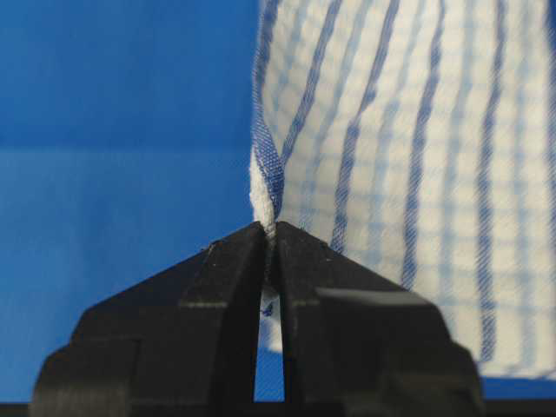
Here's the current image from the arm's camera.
- The spot at pixel <529, 384> is how far from the camera? Use a full sentence.
- The range from the camera to the spot at pixel <529, 384> is 8.2in.
- How far do you reckon the spot at pixel <114, 279> is from the spot at pixel <411, 90>? Use a full sentence.
- As the crow flies, the spot at pixel <114, 279> to the spot at pixel <411, 90> is 5.8in.
- Need depth of the spot at pixel <334, 244> from the camera. Use a full sentence.
- In this image, the depth of the spot at pixel <334, 244> is roughly 8.6in.
- In this picture, how far from the camera is the spot at pixel <114, 279>? Use a full sentence.
- The spot at pixel <114, 279> is at a depth of 9.1in.
